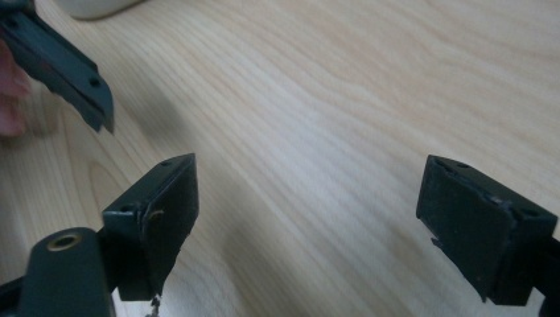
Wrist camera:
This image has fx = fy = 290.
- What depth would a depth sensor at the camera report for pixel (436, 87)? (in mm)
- Somewhere near 148 millimeters.
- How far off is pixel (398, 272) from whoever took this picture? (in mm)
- About 103 millimeters from the camera.
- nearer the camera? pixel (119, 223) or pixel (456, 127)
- Going with pixel (119, 223).
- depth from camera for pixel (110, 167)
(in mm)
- Maybe 138 millimeters.
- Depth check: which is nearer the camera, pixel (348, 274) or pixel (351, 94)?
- Pixel (348, 274) is in front.
